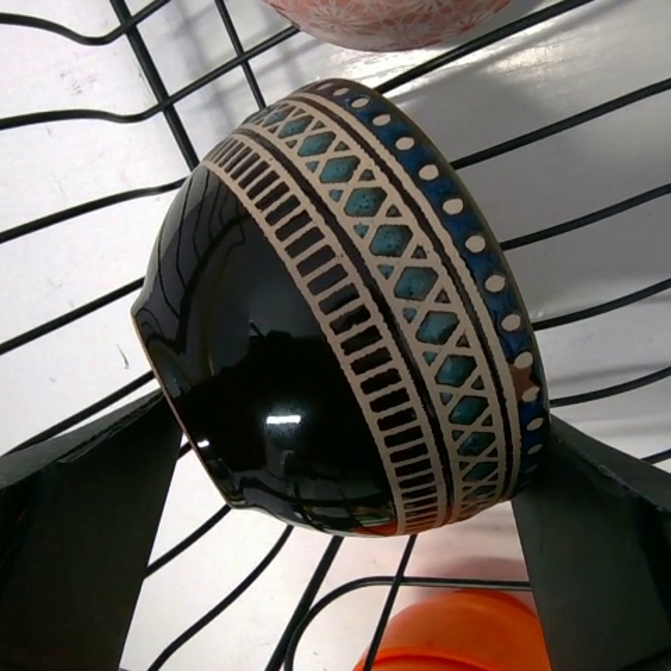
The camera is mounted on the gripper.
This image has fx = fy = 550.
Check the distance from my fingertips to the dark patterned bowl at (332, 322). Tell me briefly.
roughly 6.5 cm
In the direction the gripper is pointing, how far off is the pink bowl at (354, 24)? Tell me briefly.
Estimated 6.0 cm.
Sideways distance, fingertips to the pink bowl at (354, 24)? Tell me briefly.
0.3 cm right, approximately.
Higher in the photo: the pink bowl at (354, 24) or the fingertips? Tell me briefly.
The pink bowl at (354, 24) is higher in the photo.
